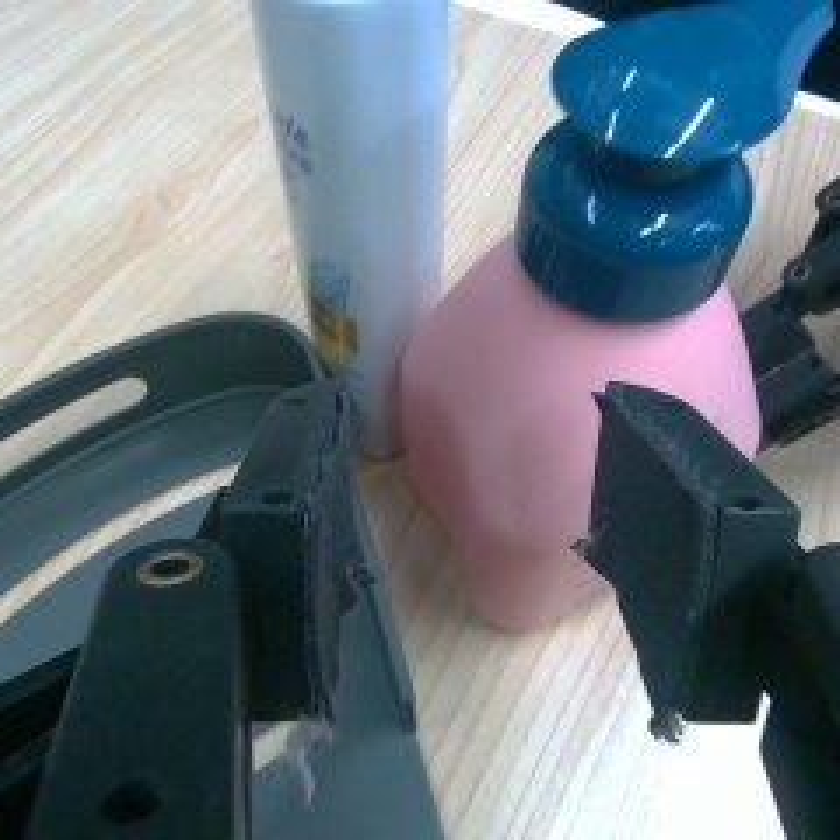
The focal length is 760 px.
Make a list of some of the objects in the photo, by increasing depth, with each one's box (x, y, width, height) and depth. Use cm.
pink pump bottle: [402, 0, 431, 630], 11.5 cm
white cylindrical bottle: [252, 0, 200, 458], 13.3 cm

